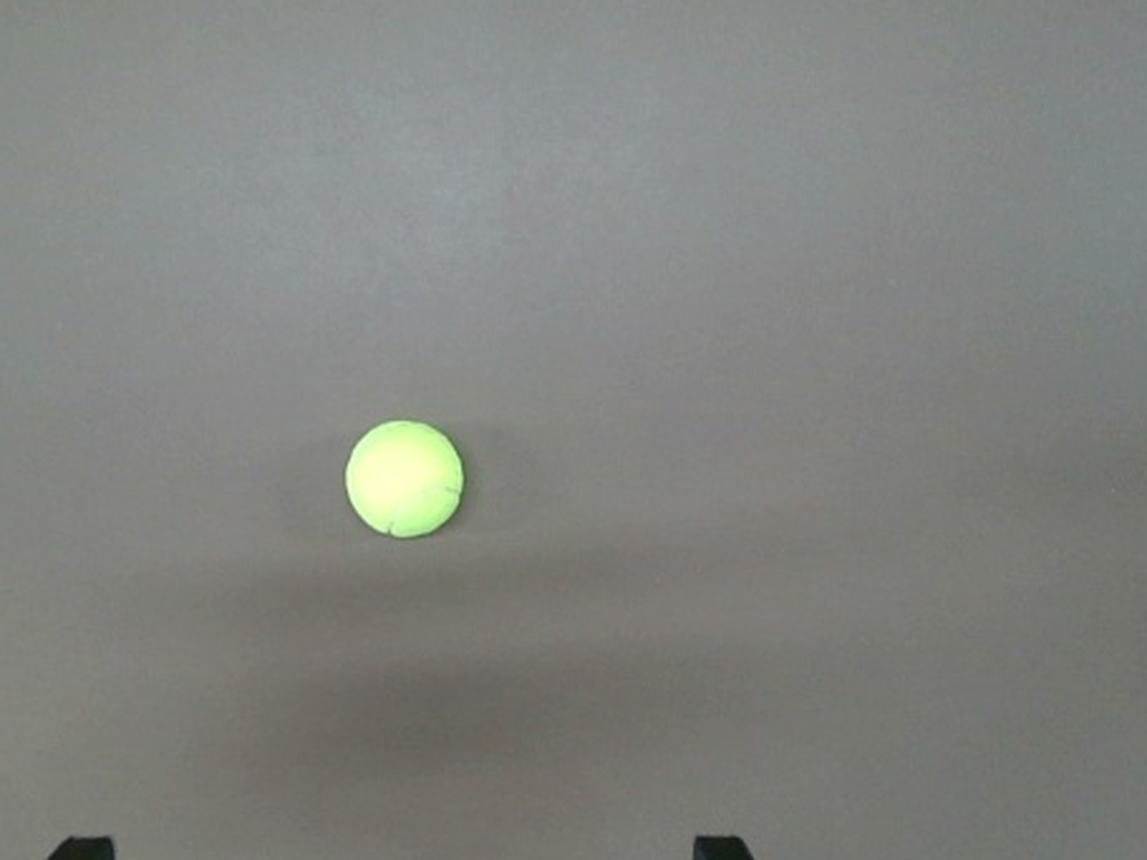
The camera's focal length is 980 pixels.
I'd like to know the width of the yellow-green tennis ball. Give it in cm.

6.5 cm.

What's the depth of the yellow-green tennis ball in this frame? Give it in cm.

54.2 cm.

